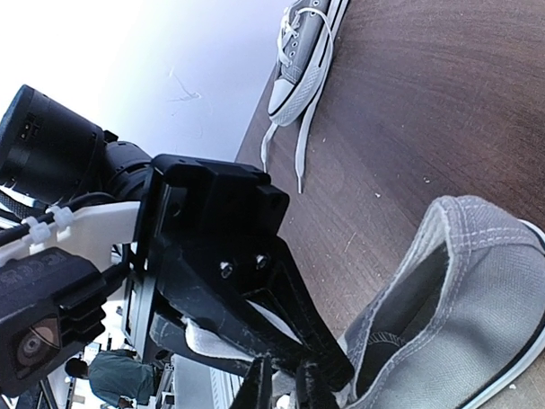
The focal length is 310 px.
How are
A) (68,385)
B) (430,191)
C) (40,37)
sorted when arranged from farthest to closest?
1. (68,385)
2. (40,37)
3. (430,191)

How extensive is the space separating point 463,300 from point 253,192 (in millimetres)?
102

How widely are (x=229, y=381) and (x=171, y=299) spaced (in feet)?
1.150

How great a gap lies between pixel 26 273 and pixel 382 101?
26.5 cm

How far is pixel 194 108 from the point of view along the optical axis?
2.210 feet

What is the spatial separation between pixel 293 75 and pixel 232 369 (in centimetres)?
33.8

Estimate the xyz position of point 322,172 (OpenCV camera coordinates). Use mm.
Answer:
(51, -33, 309)

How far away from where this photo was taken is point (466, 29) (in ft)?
0.526

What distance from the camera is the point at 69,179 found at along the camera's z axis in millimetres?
143

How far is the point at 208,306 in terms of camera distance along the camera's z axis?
10.4cm

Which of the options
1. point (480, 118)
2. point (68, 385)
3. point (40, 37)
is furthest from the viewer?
point (68, 385)

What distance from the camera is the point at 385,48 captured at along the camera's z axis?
0.822 ft

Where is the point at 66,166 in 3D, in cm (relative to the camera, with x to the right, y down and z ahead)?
(-11.2, -2.1, 14.0)

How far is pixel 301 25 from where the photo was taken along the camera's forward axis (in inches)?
13.94

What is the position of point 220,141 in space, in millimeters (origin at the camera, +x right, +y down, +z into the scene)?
(-126, -151, 719)

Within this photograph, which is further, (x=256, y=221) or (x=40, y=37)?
(x=40, y=37)

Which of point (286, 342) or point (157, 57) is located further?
point (157, 57)

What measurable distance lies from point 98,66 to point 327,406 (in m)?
0.754

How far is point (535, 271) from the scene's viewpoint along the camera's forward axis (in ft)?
0.236

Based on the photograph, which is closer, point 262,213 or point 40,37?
point 262,213

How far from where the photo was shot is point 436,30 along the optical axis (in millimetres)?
189

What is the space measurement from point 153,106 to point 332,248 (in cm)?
58.4

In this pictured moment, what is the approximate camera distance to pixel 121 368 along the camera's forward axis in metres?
2.246
